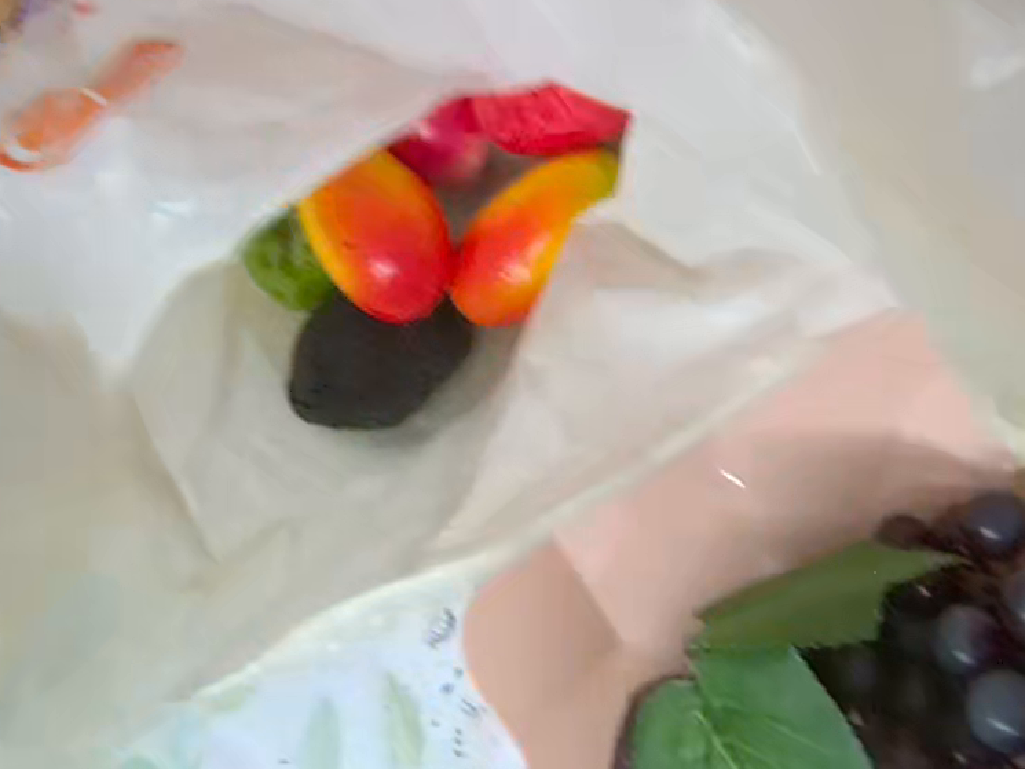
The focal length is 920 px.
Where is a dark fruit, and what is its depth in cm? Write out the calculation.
Location: (368, 369)
Endpoints: (292, 358), (457, 369)
Size in pixels = sqrt((457 - 292)^2 + (369 - 358)^2) = 165 px
Actual size ≈ 6.8 cm
Depth = focal length * actual size / size in pixels = 920 * 6.8 / 165 = 37.9 cm
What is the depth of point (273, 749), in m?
0.450
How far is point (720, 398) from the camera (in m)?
0.214
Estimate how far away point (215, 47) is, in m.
0.233
